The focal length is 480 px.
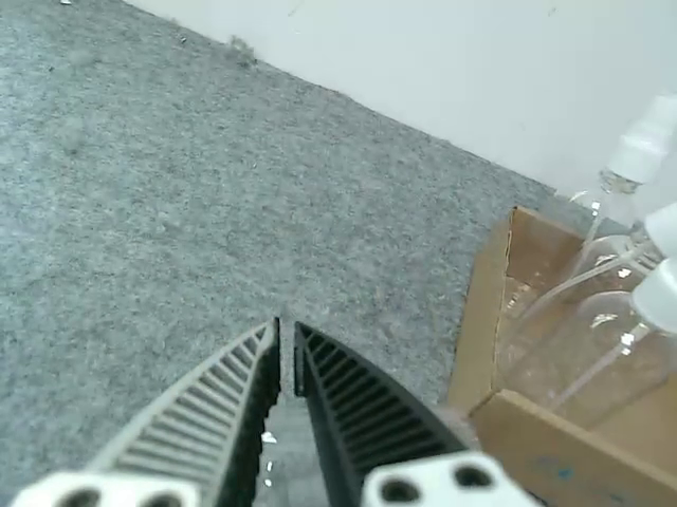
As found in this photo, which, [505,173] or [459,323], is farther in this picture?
[505,173]

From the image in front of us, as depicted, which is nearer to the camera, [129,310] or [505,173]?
[129,310]

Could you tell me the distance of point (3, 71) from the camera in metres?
0.41

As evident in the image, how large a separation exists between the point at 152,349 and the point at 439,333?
8.17 inches

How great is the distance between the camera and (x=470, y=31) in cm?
48.6

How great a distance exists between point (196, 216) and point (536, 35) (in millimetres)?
370

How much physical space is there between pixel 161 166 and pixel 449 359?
280 mm

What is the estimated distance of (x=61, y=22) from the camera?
47.5 cm

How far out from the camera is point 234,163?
43.1 centimetres

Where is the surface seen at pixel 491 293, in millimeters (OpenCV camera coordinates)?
(112, 25, 349)

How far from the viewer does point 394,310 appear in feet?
1.23

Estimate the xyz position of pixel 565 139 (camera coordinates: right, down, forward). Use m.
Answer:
(0.251, -0.131, 0.527)

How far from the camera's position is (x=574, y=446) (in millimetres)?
262

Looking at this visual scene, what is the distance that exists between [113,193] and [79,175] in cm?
2.9

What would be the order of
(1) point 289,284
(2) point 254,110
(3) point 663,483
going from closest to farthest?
(3) point 663,483, (1) point 289,284, (2) point 254,110

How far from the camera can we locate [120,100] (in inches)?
16.98

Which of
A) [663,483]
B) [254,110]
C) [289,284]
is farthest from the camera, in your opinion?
[254,110]

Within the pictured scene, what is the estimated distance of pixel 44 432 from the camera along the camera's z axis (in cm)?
25.1

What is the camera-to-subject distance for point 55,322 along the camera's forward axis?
0.29 metres

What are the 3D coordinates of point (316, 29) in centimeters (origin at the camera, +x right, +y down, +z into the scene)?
(-2.2, -24.8, 51.7)

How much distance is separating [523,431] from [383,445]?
8.54 inches

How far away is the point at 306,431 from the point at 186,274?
0.14 m

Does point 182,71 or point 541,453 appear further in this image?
point 182,71
